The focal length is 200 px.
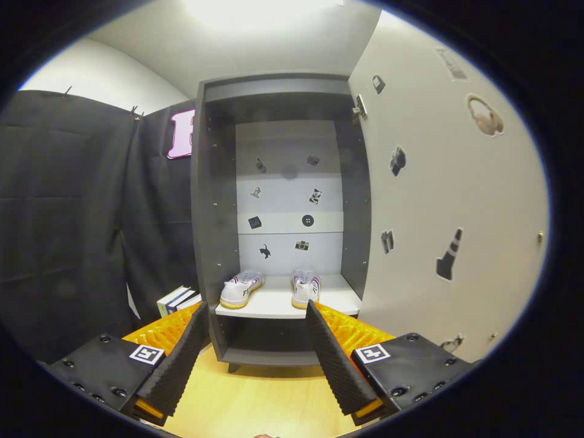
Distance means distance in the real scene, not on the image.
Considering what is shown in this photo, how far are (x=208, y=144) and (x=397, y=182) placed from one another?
0.393m

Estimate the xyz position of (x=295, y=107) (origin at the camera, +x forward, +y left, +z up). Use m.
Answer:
(0.455, -0.022, 0.340)

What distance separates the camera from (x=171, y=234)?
2.437 ft

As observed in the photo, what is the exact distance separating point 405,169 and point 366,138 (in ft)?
0.524

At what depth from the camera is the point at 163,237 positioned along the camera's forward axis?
0.741 meters

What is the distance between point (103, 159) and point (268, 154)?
0.789 metres

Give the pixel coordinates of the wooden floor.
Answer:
(257, 395)

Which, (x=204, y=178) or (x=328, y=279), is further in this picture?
(x=328, y=279)

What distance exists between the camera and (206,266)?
1.220 ft

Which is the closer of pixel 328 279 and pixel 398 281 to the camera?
pixel 398 281

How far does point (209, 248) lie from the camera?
397 millimetres

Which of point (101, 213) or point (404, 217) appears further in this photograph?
point (101, 213)

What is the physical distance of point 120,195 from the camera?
0.699 meters

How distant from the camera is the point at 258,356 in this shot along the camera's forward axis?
0.405 m

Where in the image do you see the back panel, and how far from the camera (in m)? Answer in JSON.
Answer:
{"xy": [289, 201], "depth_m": 0.663}

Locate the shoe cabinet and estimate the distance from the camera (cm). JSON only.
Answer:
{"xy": [216, 201], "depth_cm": 45.6}

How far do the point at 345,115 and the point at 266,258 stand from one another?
1.890ft

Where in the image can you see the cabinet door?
(444,201)

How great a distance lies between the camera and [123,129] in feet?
2.170

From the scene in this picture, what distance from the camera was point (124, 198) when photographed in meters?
0.701

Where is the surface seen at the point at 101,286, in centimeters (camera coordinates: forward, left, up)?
(52.1, 81.7, -33.7)
